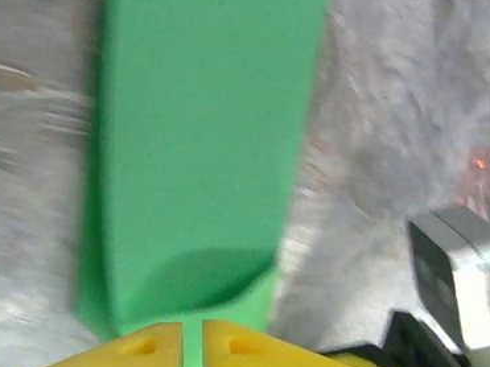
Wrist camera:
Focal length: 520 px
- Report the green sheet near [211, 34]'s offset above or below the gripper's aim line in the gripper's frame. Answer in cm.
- up: 3.7 cm
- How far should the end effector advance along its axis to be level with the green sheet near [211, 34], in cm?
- 8.5 cm
